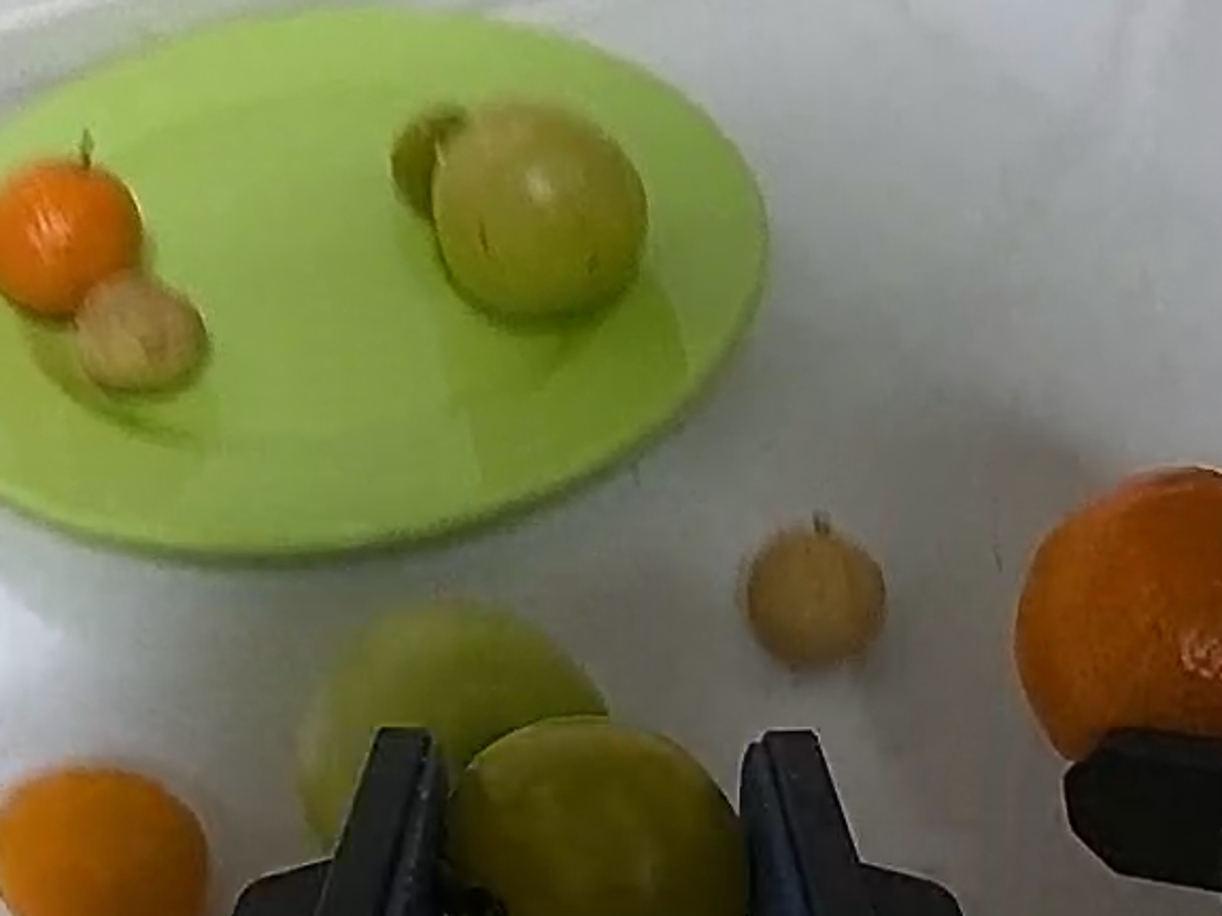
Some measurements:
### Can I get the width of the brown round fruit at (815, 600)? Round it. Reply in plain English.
My estimate is 3cm.

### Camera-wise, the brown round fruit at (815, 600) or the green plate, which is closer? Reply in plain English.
The brown round fruit is closer.

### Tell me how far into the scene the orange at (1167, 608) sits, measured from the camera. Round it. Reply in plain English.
It's 14cm away.

